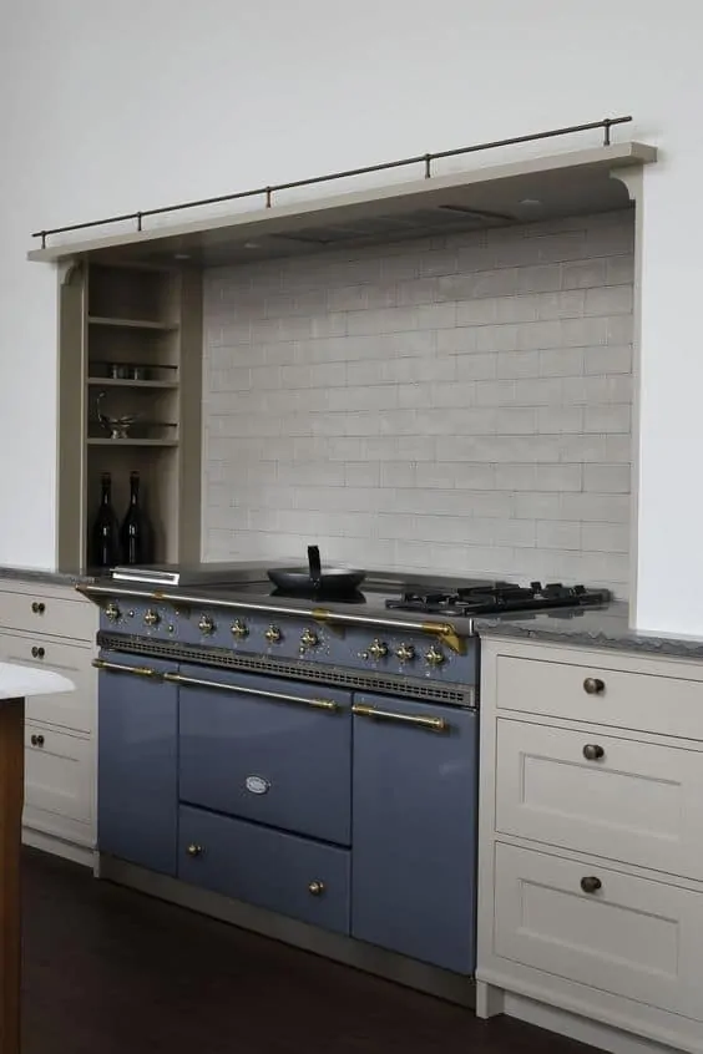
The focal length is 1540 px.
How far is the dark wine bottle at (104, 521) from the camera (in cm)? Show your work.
Opposite edges: (104, 473), (104, 569)
Physical span: about 37.0 cm
Span in the image = 569 - 473 = 96 px
Depth = focal length * physical span / span in the image = 1540 * 37.0 / 96 = 593.5 cm
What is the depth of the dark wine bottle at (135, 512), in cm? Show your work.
Opposite edges: (135, 471), (135, 565)
Physical span: about 37.0 cm
Span in the image = 565 - 471 = 94 px
Depth = focal length * physical span / span in the image = 1540 * 37.0 / 94 = 606.2 cm
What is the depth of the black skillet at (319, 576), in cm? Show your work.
Opposite edges: (267, 570), (365, 577)
Physical span: about 30.4 cm
Span in the image = sqrt((365 - 267)^2 + (577 - 570)^2) = 98 px
Depth = focal length * physical span / span in the image = 1540 * 30.4 / 98 = 477.7 cm
